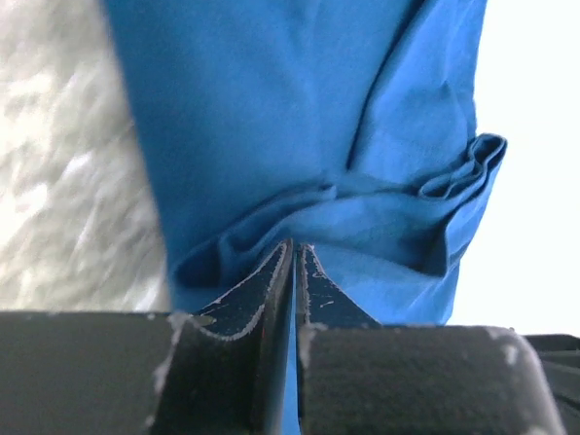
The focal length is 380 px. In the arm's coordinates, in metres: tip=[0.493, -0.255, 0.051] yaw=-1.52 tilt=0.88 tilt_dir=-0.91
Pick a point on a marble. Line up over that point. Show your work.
Marble: at (81, 239)
Where the gripper would land: (260, 232)
Gap right in the image: about -0.064 m
Gap up in the image: about 0.016 m
Image right, in the arm's axes = (cos(yaw), sin(yaw)) = (cos(-1.52), sin(-1.52)) = (0.051, -0.999)
Image up, in the arm's axes = (-sin(yaw), cos(yaw)) = (0.999, 0.051)
Move = gap right * image right + gap up * image up = -0.064 * (0.051, -0.999) + 0.016 * (0.999, 0.051) = (0.013, 0.065) m
Target = tip + move = (0.493, -0.255) + (0.013, 0.065) = (0.506, -0.190) m
Distance to move = sqrt(0.013^2 + 0.065^2) = 0.066 m
Lined up before the move (within 0.02 m)? 0.066 >= 0.02, so no
